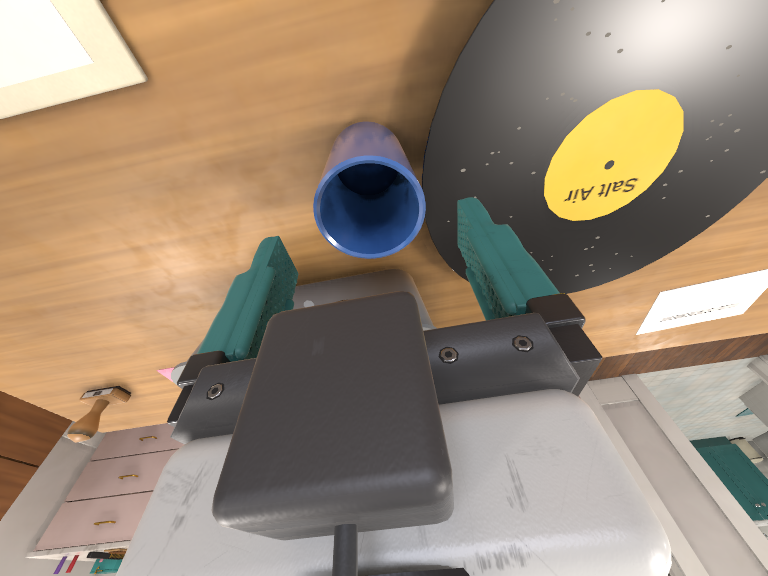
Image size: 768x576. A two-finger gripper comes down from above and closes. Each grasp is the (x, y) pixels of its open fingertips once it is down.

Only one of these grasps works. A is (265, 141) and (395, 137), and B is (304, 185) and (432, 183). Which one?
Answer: B

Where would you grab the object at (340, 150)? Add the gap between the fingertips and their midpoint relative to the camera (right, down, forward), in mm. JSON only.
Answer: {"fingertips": [[314, 164], [419, 160]], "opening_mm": 90, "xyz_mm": [-14, -107, 240]}

